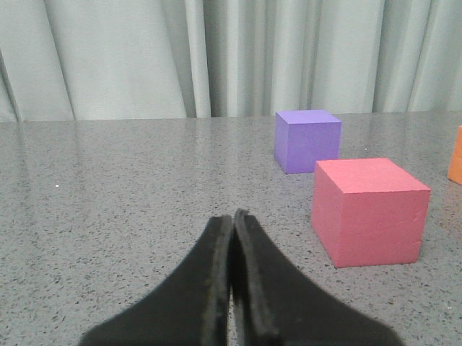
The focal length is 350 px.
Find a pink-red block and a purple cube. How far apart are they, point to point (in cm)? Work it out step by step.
Pink-red block: at (371, 205), depth: about 23.6 cm
Purple cube: at (307, 136), depth: about 39.2 cm
Gap across the image: about 5.6 cm
Depth gap = 39.2 - 23.6 = 15.6 cm
Total distance = sqrt(gap across the image^2 + depth gap^2) = sqrt(5.6^2 + 15.6^2) = 16.6 cm
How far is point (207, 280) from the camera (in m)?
0.076
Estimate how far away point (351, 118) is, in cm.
63.6
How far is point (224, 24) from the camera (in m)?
0.626
